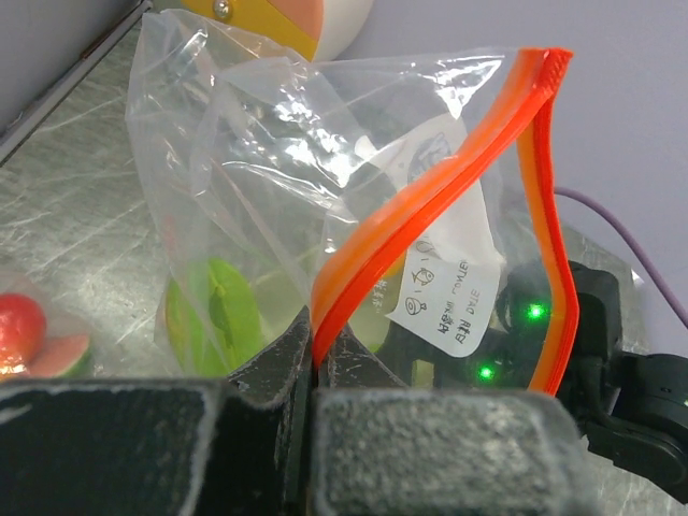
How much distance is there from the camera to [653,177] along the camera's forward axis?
76.8 cm

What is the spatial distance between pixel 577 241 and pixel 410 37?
1.874ft

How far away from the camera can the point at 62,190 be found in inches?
17.35

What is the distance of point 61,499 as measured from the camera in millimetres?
29

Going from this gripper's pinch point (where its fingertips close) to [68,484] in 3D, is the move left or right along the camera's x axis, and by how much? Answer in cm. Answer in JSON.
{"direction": "left", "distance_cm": 2.1}

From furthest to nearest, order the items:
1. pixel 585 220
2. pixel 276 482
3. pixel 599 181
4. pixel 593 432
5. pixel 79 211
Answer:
pixel 585 220, pixel 599 181, pixel 79 211, pixel 593 432, pixel 276 482

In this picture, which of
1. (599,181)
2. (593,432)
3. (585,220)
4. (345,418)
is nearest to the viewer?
(345,418)

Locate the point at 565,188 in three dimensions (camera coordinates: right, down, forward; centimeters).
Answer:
(44.5, -14.4, 83.5)

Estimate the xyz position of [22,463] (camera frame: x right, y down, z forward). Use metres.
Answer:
(-0.024, 0.015, 0.031)

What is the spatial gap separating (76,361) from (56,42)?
0.384m

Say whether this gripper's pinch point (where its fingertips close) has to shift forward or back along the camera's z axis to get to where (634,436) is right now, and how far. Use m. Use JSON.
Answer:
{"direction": "forward", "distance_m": 0.116}

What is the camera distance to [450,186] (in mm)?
75

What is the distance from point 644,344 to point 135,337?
3.134 feet

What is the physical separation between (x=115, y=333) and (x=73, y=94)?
0.978 ft

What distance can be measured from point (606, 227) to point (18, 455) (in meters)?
1.063

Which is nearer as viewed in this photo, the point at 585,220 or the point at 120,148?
the point at 120,148

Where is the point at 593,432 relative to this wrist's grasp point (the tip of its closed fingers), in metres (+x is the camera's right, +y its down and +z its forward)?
(0.173, 0.100, 0.139)

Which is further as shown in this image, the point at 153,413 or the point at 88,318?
the point at 88,318

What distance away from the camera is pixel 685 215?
2.701ft

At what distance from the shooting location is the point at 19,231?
1.330 ft

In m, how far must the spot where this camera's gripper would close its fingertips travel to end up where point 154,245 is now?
0.379

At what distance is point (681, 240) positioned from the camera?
0.878 meters

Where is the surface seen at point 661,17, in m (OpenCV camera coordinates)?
(0.428, -0.327, 0.561)

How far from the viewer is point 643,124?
689mm

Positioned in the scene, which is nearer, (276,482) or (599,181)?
(276,482)

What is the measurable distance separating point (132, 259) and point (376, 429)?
1.548 ft

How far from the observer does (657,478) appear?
26.4 centimetres
